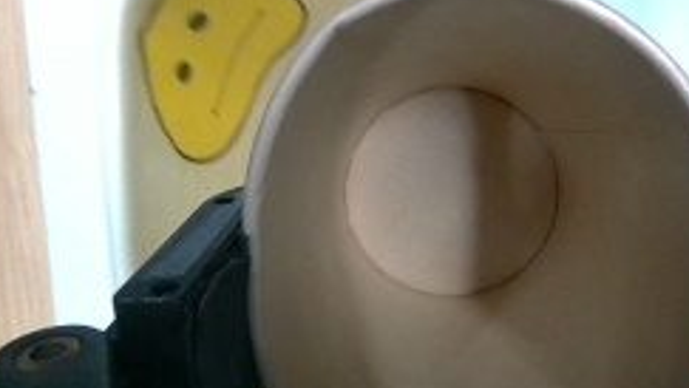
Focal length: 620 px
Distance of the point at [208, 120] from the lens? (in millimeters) about 271 millimeters
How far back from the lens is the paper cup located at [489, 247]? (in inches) about 5.6 inches
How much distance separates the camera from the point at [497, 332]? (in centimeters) about 12.3 centimeters
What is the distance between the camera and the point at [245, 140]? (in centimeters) about 29.3 centimeters
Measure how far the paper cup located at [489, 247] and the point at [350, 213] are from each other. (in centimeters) about 3.4 centimeters
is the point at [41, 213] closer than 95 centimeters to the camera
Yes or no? yes
